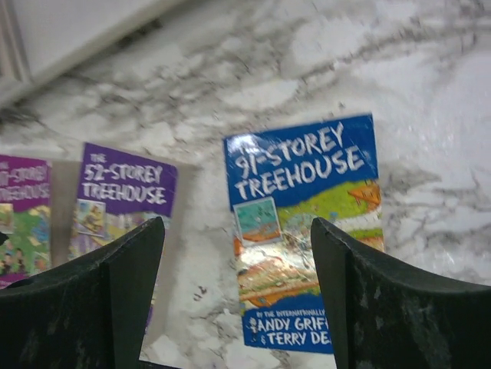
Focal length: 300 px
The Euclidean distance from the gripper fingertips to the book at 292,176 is 12.1 cm.
